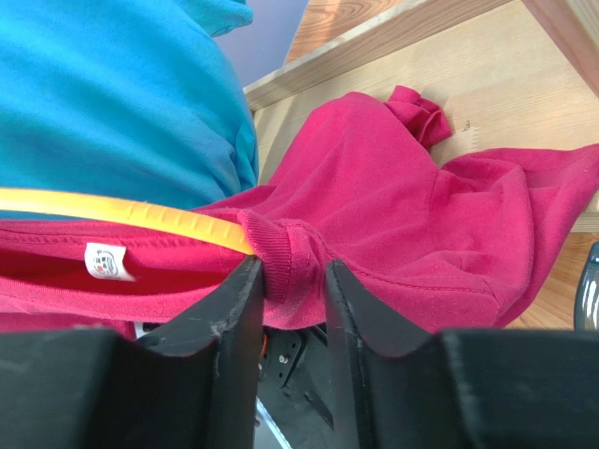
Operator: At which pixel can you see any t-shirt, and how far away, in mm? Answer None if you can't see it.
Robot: [390, 206], 322 mm
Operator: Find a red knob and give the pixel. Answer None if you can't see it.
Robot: None
